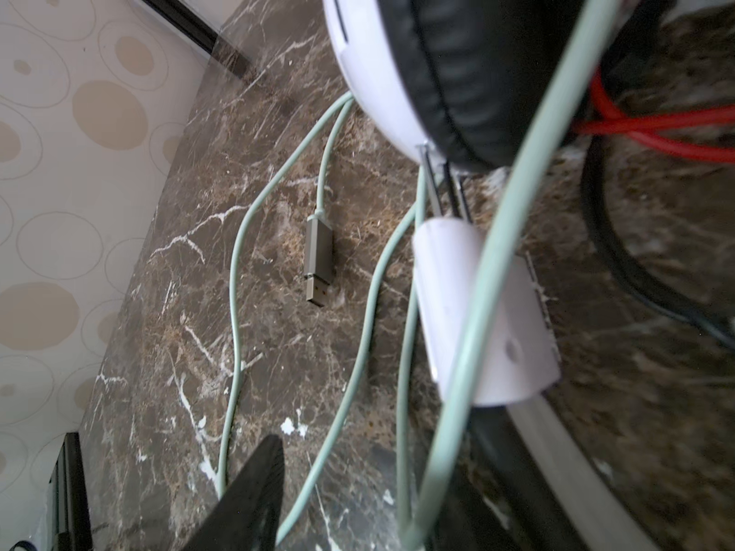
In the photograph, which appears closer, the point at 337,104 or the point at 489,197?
the point at 489,197

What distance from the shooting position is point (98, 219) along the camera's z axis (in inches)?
20.15

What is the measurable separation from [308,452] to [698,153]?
0.561ft

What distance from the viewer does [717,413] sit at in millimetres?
75

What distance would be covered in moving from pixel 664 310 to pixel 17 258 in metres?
0.715

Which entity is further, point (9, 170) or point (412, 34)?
point (9, 170)

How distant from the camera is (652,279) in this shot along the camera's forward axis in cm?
8.5

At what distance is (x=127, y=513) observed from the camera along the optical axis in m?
0.267

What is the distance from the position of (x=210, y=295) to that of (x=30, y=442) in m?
0.517

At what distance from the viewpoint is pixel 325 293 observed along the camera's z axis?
164 millimetres

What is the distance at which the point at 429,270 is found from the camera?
0.212 ft

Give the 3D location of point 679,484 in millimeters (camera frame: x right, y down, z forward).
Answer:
(71, 45, 75)

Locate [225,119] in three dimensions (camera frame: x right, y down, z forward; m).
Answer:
(-0.181, -0.186, 0.381)

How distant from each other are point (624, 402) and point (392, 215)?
0.106m

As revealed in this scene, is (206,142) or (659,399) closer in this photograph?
(659,399)

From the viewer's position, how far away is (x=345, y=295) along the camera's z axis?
0.530ft

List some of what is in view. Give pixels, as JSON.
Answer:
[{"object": "pale green cable", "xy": [492, 267]}]

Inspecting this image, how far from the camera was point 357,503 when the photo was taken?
12.6 cm
